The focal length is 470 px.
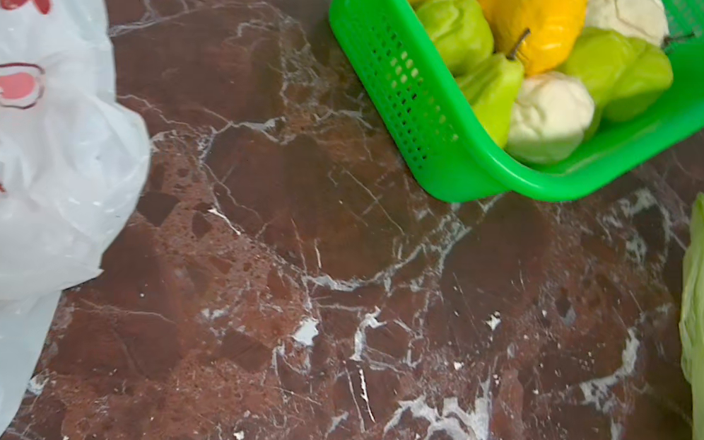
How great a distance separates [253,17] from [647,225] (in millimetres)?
409

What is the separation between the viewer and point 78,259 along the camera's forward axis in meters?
0.181

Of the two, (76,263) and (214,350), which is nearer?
(76,263)

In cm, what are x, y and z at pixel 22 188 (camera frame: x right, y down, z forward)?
(-13.0, -1.2, 16.3)

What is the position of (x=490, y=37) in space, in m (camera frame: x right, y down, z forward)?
(0.097, -0.130, 0.411)

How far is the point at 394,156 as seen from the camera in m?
0.418

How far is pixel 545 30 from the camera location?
39.9 cm

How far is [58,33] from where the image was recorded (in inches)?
7.25

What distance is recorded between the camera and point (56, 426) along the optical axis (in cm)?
22.8

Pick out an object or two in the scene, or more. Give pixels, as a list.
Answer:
- green mesh basket (378,59)

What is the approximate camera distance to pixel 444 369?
370mm

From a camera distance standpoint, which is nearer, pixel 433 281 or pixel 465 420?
pixel 465 420

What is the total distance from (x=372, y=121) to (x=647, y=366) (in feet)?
0.967

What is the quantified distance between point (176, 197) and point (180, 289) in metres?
0.061

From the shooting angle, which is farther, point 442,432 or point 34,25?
point 442,432

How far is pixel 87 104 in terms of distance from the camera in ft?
0.593

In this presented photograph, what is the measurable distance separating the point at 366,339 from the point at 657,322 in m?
0.286

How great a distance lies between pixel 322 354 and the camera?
12.80 inches
